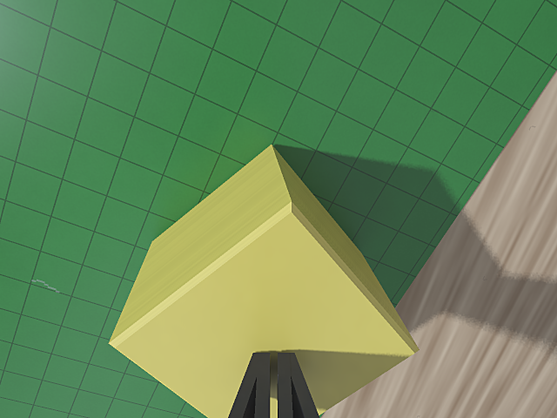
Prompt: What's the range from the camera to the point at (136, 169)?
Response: 14.0 cm.

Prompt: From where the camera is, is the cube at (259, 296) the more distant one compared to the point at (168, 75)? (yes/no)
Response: No.

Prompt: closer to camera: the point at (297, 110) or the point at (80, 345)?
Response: The point at (297, 110).

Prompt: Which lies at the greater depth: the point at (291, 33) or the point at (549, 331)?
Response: The point at (549, 331).

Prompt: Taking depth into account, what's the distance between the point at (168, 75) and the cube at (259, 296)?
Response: 8.0 cm.

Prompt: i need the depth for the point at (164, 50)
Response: 12.6 cm.

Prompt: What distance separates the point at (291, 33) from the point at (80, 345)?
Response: 14.9 cm.

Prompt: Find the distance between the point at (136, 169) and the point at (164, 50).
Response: 4.2 cm.

